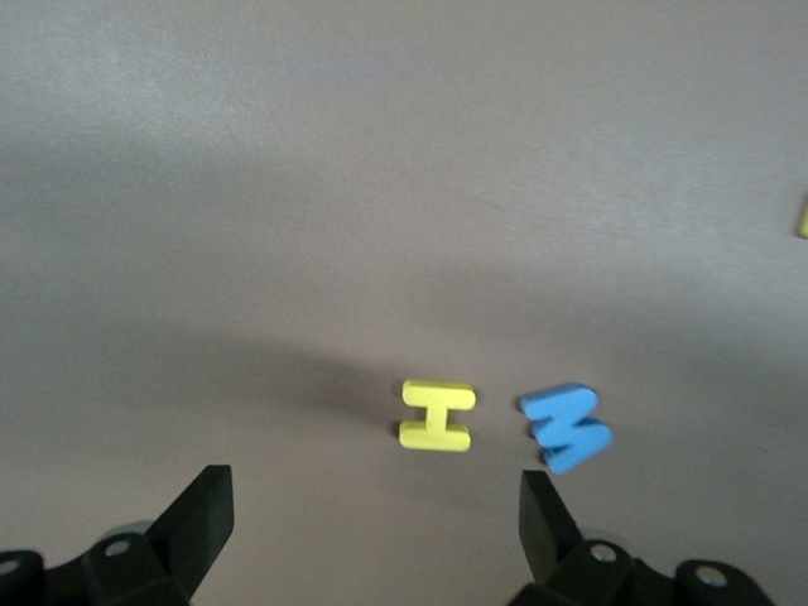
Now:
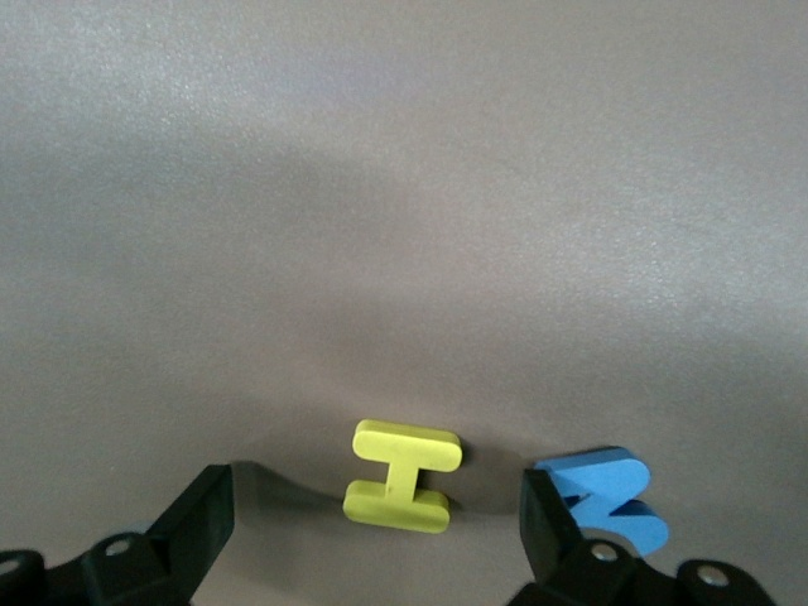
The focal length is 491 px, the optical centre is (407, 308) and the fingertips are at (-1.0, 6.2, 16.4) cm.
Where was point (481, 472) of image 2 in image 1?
[488, 407]
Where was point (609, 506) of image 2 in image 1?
[570, 421]
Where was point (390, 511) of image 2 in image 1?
[431, 439]
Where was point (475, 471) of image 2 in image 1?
[484, 406]
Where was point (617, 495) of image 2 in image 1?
[576, 413]
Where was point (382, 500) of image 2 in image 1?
[425, 432]
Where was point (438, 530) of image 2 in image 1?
[464, 449]
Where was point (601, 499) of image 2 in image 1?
[565, 416]
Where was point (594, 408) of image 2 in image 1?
[560, 359]
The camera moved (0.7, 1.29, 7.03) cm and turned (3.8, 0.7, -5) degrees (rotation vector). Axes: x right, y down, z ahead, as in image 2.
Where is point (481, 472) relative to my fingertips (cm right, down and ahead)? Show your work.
Same point in image 1: (488, 407)
Lens distortion: small
With the camera's turn undone = (488, 407) rotated by (-3.8, -0.7, 5) degrees = (473, 448)
Parallax in y = 448 - 472 = -24 px
Pixels from centre = 448 - 308 = 140 px
Depth = (focal length · move down - pixels from centre · move ahead) / parallax = (491 · 1.29 - 140 · 7.03) / (-24) = (633.39 - 984.2) / (-24) = -350.81 / (-24) = 14.6 cm
Right of the camera = (x - centre x) · depth / focal length = (481 - 407) · 14.6 / 491 = 2.2 cm
Down from the camera = (y - centre y) · depth / focal length = (472 - 308) · 14.6 / 491 = 4.9 cm
Offset = (right, down, depth) - fingertips = (2.2, 4.9, 14.6) - (-1.0, 6.2, 16.4) = (3.2, -1.3, -1.8) cm
Between the fingers? maybe
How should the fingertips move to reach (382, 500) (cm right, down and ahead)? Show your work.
Same point in image 1: (425, 432)
Lens distortion: small
With the camera's turn undone = (425, 432) rotated by (-3.8, -0.7, 5) degrees = (407, 468)
Parallax in y = 468 - 500 = -32 px
Pixels from centre = 468 - 308 = 160 px
Depth = (focal length · move down - pixels from centre · move ahead) / parallax = (491 · 1.29 - 160 · 7.03) / (-32) = (633.39 - 1124.8) / (-32) = -491.41 / (-32) = 15.4 cm
Right of the camera = (x - centre x) · depth / focal length = (382 - 407) · 15.4 / 491 = -0.8 cm
Down from the camera = (y - centre y) · depth / focal length = (500 - 308) · 15.4 / 491 = 6.0 cm
Offset = (right, down, depth) - fingertips = (-0.8, 6.0, 15.4) - (-1.0, 6.2, 16.4) = (0.2, -0.2, -1.0) cm
Between the fingers? yes
